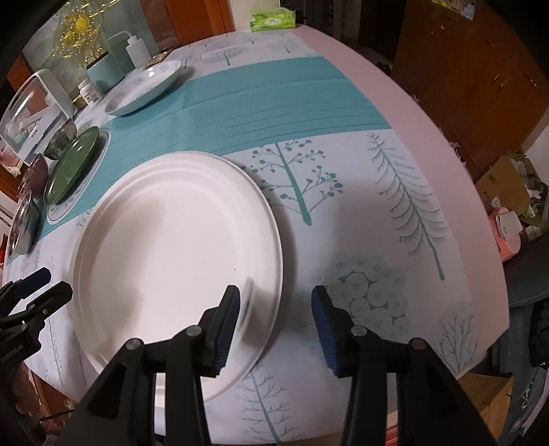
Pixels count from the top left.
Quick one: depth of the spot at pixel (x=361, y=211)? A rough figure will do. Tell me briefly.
Estimated at 160 millimetres.
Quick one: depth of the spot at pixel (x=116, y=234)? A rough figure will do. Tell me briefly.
Estimated at 174 millimetres.
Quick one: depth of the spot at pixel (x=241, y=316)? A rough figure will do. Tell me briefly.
Estimated at 124 millimetres.
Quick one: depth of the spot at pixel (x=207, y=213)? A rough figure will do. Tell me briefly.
Estimated at 168 millimetres.
